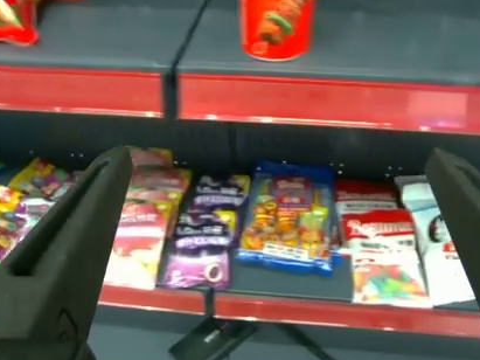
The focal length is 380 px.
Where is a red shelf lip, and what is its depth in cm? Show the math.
Location: (408, 106)
Edge pixels: (401, 130), (404, 83)
Apparent size = √((404 − 401)² + (130 − 83)²) = 47 px
Actual size ≈ 4.0 cm
Distance = focal length × actual size / apparent size = 380 × 4.0 / 47 = 32.3 cm
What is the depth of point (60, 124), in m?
0.790
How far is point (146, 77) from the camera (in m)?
0.341
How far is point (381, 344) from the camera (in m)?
0.940
